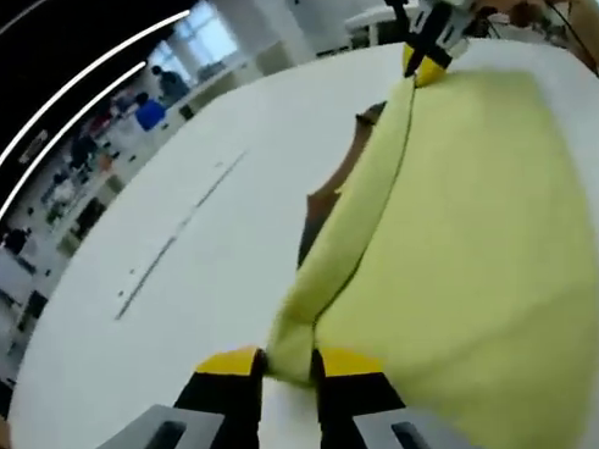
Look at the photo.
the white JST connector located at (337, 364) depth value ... Not in view.
big white table pixel ... (166, 320)
yellow garment in view ... Yes.
